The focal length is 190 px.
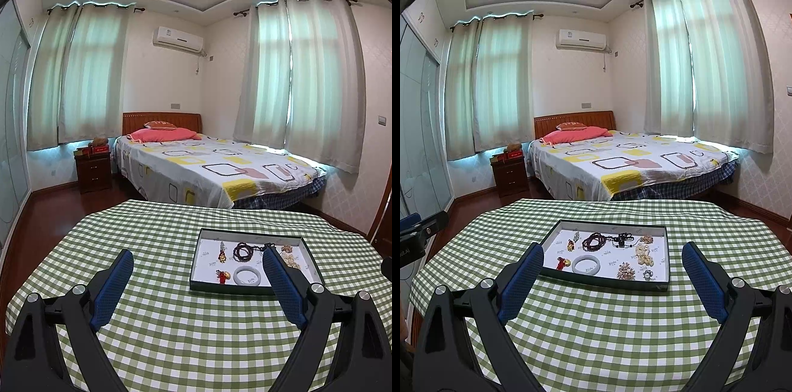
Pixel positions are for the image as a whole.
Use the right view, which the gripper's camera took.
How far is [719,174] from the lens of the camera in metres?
1.273

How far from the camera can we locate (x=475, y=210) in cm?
198.2

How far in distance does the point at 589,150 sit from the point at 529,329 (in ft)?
4.730

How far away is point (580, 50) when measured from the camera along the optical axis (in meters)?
2.397

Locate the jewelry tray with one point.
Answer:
[604, 282]

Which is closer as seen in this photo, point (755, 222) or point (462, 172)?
point (755, 222)

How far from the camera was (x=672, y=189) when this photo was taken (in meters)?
1.034

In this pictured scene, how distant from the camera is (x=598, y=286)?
1.228 feet

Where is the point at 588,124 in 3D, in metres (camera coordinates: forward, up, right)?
(2.867, 1.148, -0.130)

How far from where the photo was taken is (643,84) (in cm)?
221.6

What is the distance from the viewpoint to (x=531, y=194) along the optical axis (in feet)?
7.416

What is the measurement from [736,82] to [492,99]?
288.3 centimetres

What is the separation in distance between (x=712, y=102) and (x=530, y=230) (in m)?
1.855

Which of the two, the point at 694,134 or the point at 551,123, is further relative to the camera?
the point at 551,123

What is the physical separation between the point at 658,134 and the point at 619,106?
1045 millimetres

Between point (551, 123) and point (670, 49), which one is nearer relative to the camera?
point (670, 49)

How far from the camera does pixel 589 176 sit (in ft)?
3.002

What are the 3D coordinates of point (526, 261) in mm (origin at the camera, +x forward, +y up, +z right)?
(95, -37, -40)
